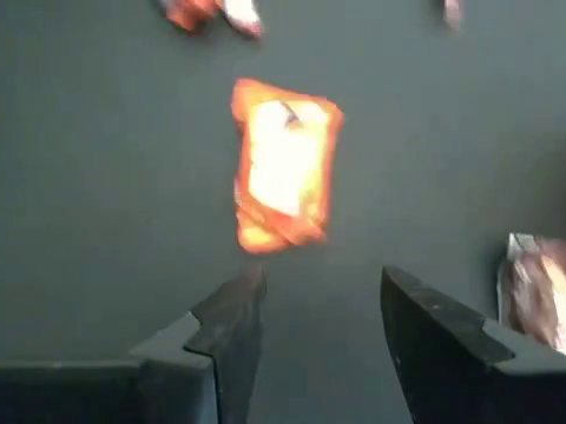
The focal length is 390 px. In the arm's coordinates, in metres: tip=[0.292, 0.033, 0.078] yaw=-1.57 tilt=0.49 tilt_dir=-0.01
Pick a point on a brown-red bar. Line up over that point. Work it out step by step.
Brown-red bar: pixel (545, 293)
Where the gripper would land: (311, 273)
Error right in the image ~ 0.110 m
Error up in the image ~ -0.009 m
Image right, in the arm's axes = (cos(yaw), sin(yaw)) = (cos(-1.57), sin(-1.57)) = (0.001, -1.000)
Image up, in the arm's axes = (-sin(yaw), cos(yaw)) = (1.000, 0.001)
Move = error right * image right + error up * image up = 0.110 * (0.001, -1.000) + (-0.009) * (1.000, 0.001) = (-0.009, -0.110) m
New position = tip + move = (0.292, 0.033) + (-0.009, -0.110) = (0.283, -0.077) m
Length of the move = sqrt((-0.009)**2 + (-0.110)**2) = 0.110 m
Lined up to begin with (within 0.02 m)? 0.110 >= 0.02, so no
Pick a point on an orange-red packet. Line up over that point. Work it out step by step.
Orange-red packet: pixel (288, 165)
Where the gripper would land: (311, 273)
Error right in the image ~ -0.012 m
Error up in the image ~ 0.051 m
Image right, in the arm's axes = (cos(yaw), sin(yaw)) = (cos(-1.57), sin(-1.57)) = (0.001, -1.000)
Image up, in the arm's axes = (-sin(yaw), cos(yaw)) = (1.000, 0.001)
Move = error right * image right + error up * image up = -0.012 * (0.001, -1.000) + 0.051 * (1.000, 0.001) = (0.051, 0.012) m
New position = tip + move = (0.292, 0.033) + (0.051, 0.012) = (0.343, 0.045) m
Length of the move = sqrt(0.051**2 + 0.012**2) = 0.052 m
Lined up to begin with (within 0.02 m)? 0.052 >= 0.02, so no
